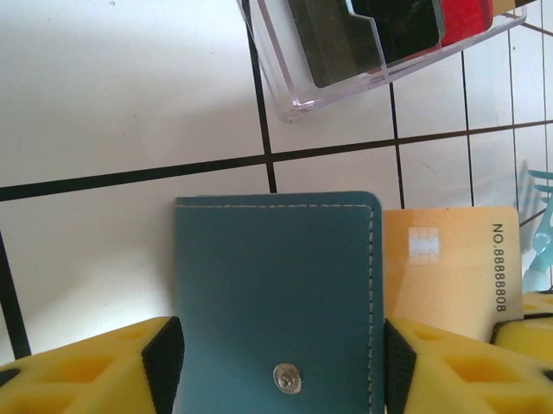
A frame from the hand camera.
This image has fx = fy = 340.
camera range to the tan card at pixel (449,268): 94 mm.
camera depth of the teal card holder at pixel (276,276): 93 mm.
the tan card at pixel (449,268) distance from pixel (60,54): 131 mm.
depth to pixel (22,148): 98 mm.
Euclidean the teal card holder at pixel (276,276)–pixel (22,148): 83 mm.
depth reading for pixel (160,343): 79 mm.
